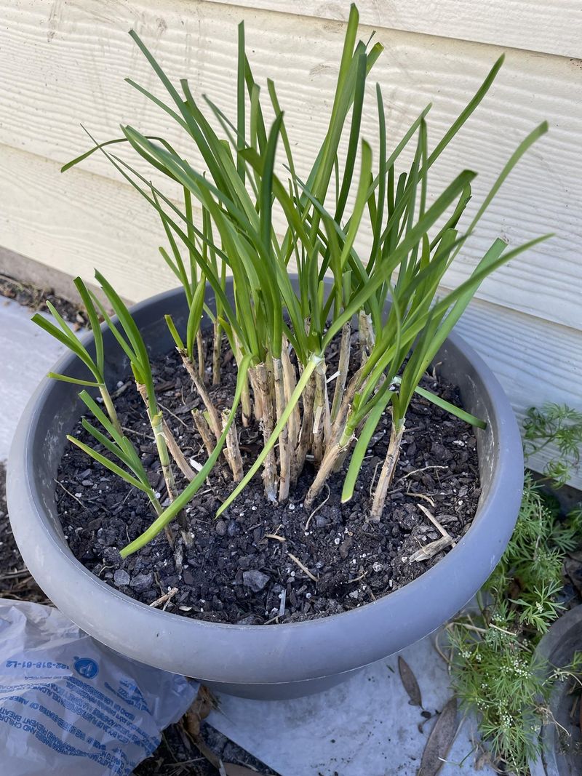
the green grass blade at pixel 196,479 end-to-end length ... 16 cm
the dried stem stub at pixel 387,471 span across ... 1 cm
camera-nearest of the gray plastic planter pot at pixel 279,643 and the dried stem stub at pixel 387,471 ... the gray plastic planter pot
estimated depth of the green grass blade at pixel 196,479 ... 56 cm
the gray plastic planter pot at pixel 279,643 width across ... 34 cm
